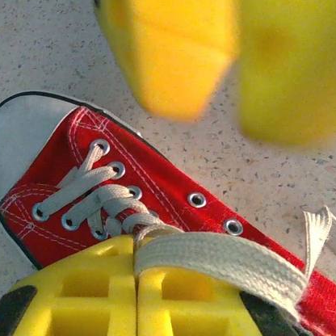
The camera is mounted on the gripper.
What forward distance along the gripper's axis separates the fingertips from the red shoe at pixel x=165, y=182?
6 cm
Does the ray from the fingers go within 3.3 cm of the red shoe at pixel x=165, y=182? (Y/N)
Y
